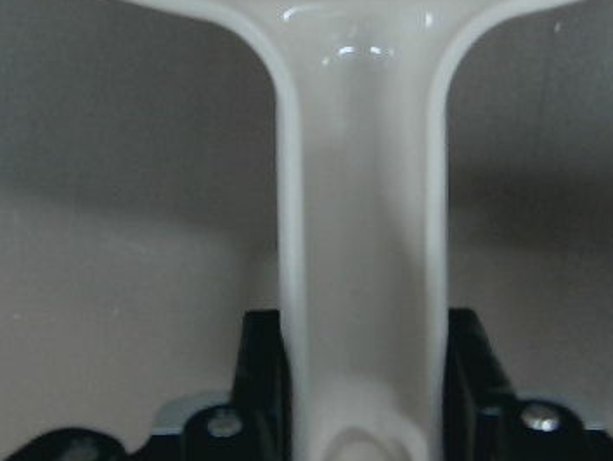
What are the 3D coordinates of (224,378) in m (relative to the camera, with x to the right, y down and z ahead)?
(-0.023, 0.041, 0.229)

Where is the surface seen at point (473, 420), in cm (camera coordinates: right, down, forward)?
(2.6, 2.9, 12.9)

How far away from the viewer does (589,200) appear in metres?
0.214

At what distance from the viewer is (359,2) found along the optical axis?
15.3 cm

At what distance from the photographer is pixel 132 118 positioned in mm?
208

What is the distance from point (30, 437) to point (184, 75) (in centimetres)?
11.2

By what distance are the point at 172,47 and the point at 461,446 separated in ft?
0.392

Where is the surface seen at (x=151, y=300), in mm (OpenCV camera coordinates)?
(-42, 19, 222)

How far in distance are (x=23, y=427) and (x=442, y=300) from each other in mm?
141

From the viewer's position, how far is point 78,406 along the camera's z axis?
231mm

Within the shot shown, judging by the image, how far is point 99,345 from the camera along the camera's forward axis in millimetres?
226

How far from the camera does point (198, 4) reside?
14.1 centimetres

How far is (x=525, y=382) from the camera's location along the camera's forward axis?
0.229 m

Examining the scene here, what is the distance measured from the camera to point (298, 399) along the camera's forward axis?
14.8 centimetres

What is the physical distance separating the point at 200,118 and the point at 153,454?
0.114 m

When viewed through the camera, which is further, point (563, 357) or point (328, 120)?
point (563, 357)

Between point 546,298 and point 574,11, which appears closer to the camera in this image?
point 574,11

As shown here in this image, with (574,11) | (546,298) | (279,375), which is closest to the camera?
(279,375)

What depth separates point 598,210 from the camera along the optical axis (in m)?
0.215

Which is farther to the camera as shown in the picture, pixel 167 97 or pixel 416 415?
pixel 167 97

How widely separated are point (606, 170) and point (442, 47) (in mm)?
87

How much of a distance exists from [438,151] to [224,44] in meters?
0.079

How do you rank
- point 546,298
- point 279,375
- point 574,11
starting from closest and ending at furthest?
1. point 279,375
2. point 574,11
3. point 546,298
